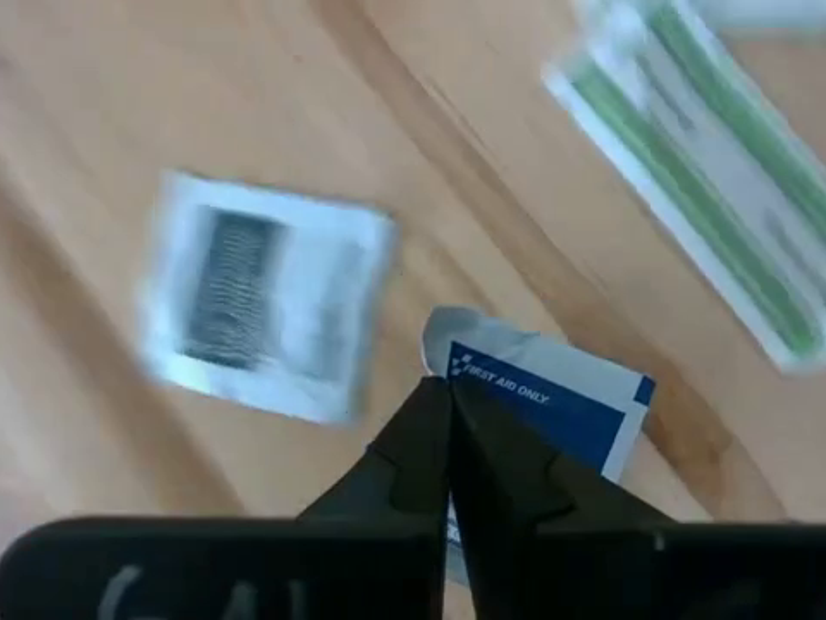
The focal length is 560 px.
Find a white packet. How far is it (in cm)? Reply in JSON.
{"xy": [271, 257], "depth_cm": 13.5}
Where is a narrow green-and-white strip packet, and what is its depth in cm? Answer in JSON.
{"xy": [737, 188], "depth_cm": 12.6}
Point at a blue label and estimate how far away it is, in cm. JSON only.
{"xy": [572, 421], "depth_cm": 11.9}
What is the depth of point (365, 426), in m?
0.134
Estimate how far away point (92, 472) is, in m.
0.139
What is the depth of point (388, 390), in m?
0.133
